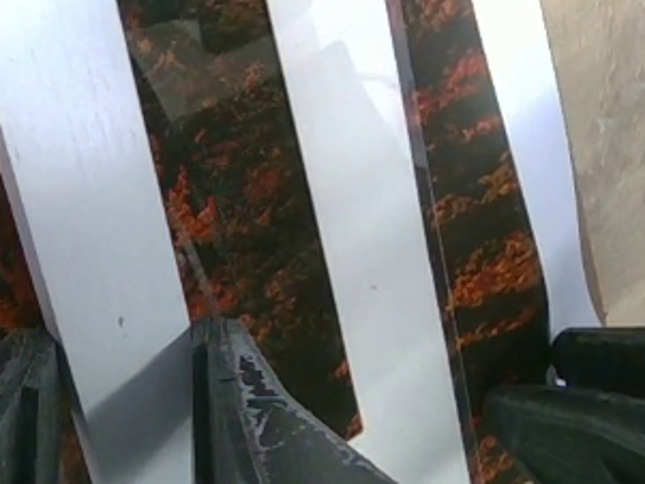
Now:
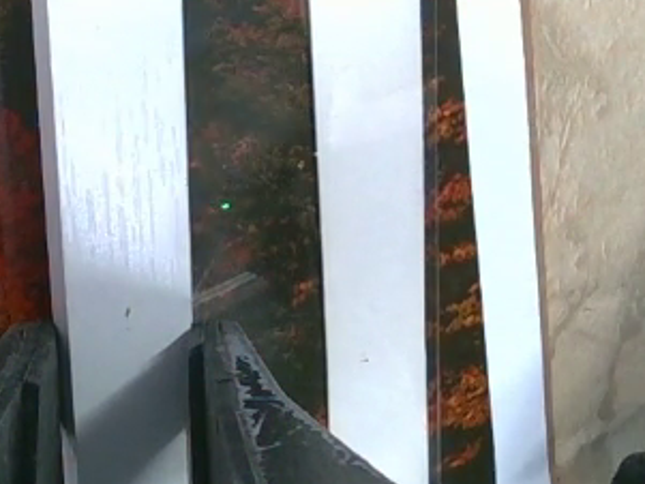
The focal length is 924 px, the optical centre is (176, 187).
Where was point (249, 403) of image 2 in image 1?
on the gripper
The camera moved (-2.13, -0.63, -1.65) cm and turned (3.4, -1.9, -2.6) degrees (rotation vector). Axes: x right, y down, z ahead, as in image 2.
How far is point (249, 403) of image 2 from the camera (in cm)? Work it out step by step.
In image 1: it moves with the camera, so can't triangulate
Depth ≈ 10.7 cm
